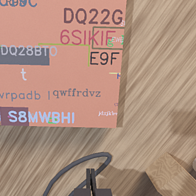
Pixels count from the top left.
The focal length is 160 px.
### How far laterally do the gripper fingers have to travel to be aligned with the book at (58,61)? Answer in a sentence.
The sideways correction needed to align the end effector with the book at (58,61) is 0.03 meters to the left.

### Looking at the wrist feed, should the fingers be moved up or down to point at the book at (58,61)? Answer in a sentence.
In this camera frame, the fingers aim at the book at (58,61) once they move up.

